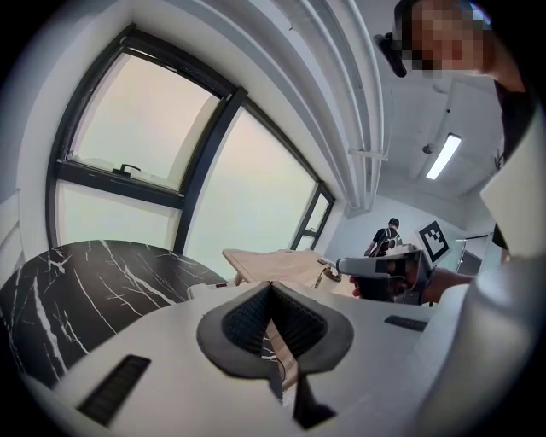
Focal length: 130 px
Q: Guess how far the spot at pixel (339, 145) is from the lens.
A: Around 4.1 ft.
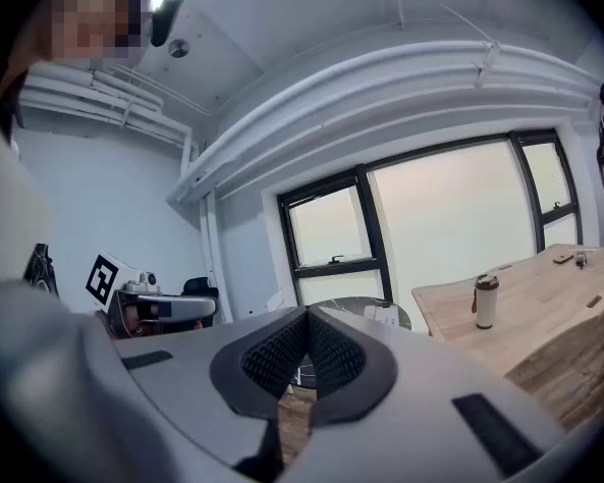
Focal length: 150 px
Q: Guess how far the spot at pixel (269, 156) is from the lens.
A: Around 4.2 ft.
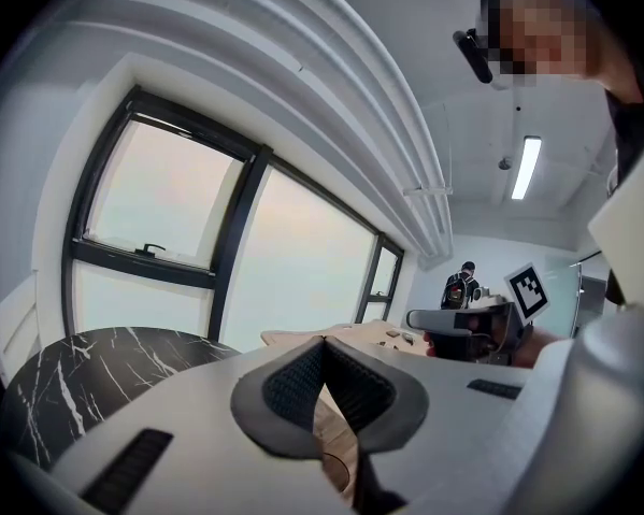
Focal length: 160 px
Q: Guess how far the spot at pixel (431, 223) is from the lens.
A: Around 5.8 ft.
